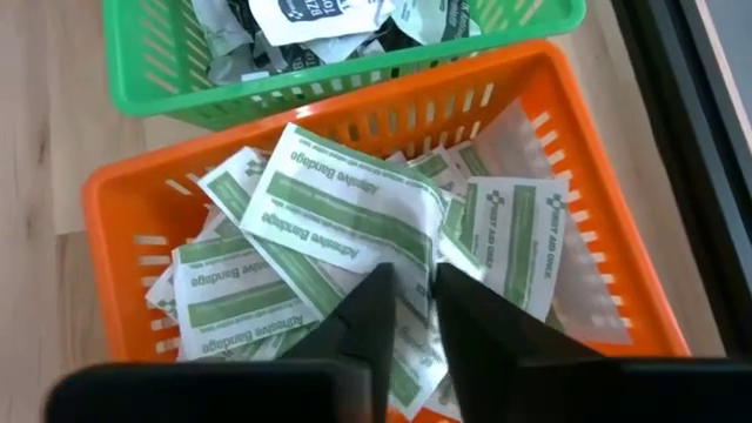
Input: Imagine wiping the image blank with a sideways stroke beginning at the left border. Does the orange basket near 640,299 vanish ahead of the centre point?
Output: No.
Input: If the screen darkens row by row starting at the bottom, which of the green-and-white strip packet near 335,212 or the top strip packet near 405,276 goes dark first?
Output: The top strip packet.
